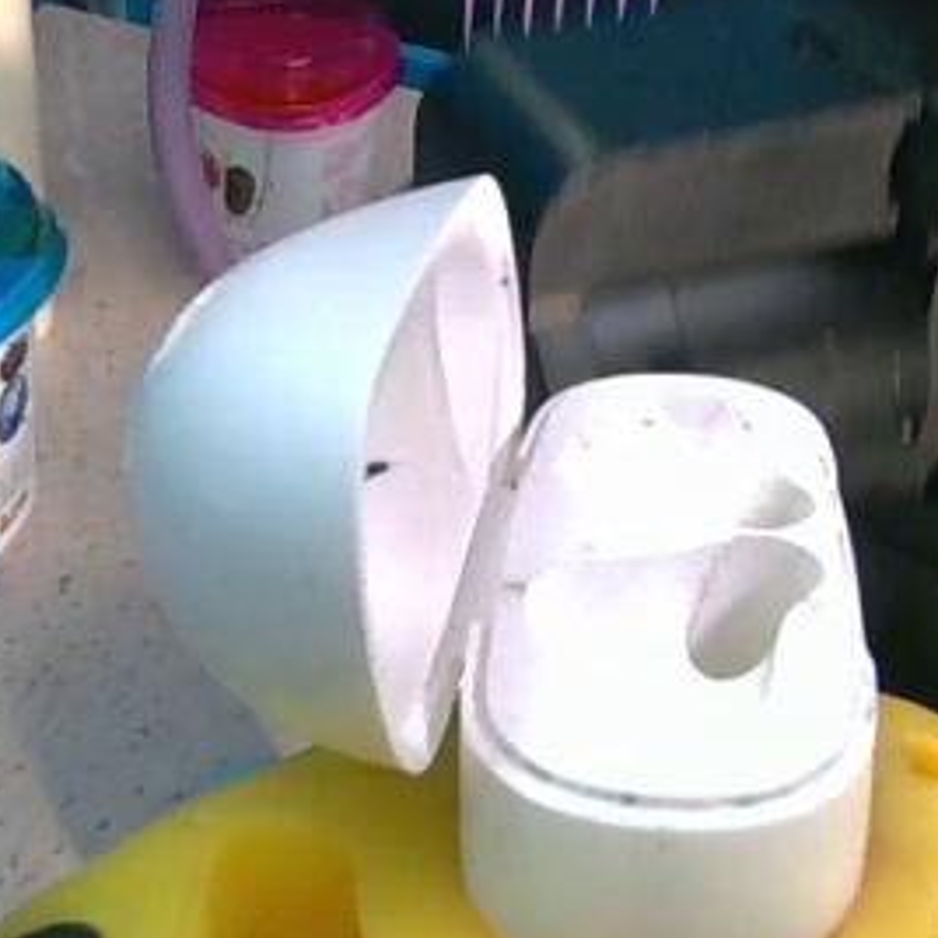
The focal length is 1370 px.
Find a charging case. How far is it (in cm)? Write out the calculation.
Pixel: (621, 575)
Edges: (239, 267), (852, 887)
Size in the image = sqrt((852 - 239)**2 + (887 - 267)**2) = 872 px
True size ~ 4.4 cm
Depth = focal length * true size / size in the image = 1370 * 4.4 / 872 = 6.9 cm
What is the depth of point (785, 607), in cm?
7.0
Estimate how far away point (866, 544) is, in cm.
22.4
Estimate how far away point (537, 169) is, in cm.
14.5
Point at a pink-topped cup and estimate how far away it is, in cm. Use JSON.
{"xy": [292, 64], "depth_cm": 50.7}
